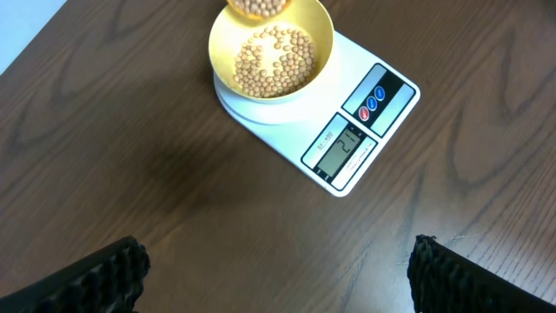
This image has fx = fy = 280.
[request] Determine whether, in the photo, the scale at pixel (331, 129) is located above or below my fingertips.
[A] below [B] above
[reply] B
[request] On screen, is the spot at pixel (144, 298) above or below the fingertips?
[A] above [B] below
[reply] B
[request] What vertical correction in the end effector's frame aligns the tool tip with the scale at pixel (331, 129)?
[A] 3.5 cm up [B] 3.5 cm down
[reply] B
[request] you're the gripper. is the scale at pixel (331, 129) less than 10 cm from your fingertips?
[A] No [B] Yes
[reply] A
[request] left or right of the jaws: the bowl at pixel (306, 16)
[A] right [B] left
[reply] A
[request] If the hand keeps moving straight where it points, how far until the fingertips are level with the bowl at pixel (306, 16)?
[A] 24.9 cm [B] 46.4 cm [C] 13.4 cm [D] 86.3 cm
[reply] A
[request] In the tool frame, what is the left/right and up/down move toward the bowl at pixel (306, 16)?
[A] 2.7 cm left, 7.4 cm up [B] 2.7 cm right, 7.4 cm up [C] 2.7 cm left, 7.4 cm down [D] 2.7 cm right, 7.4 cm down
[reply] B
